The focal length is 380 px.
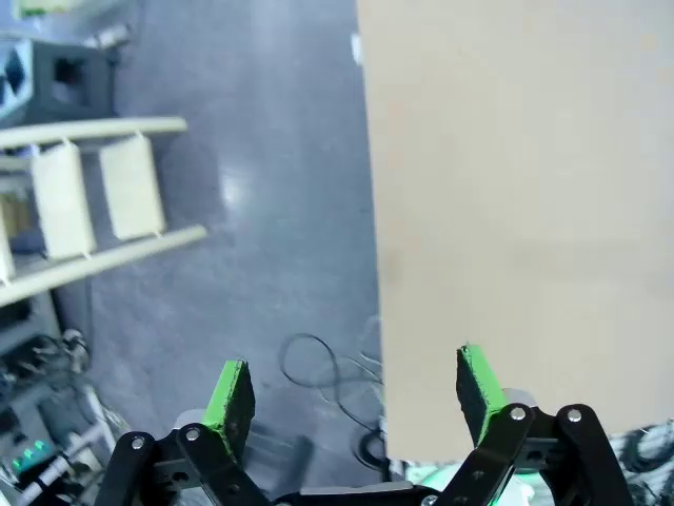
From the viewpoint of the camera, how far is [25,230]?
1.26 m

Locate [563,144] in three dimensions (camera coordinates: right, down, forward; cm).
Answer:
(18.4, -9.1, 26.1)

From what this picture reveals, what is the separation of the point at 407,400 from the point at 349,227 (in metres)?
0.88

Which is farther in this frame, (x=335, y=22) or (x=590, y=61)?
(x=335, y=22)

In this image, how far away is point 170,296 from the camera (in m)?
1.36

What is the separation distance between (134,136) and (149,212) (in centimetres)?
25.5

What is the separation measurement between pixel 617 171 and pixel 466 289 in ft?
0.56

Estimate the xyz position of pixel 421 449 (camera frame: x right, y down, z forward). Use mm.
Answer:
(87, 195, 347)

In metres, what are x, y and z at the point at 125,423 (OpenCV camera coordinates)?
(-1.073, 0.845, 1.613)

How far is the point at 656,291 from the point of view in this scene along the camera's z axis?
272 millimetres

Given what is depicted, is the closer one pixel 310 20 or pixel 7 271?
pixel 7 271

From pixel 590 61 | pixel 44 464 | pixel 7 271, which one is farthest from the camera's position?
pixel 44 464

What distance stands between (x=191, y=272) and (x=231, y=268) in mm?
168

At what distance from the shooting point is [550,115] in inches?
10.12

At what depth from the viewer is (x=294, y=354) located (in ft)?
4.32

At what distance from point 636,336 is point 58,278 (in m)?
1.16

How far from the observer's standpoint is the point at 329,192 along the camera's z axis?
3.823 feet

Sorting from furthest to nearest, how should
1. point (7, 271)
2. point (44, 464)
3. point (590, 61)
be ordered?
point (44, 464)
point (7, 271)
point (590, 61)

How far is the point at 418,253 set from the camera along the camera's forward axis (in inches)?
11.86

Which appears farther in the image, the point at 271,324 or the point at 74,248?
the point at 271,324

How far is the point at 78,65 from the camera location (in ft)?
3.46

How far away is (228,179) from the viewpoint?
3.971 ft

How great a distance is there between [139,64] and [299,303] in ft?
3.49
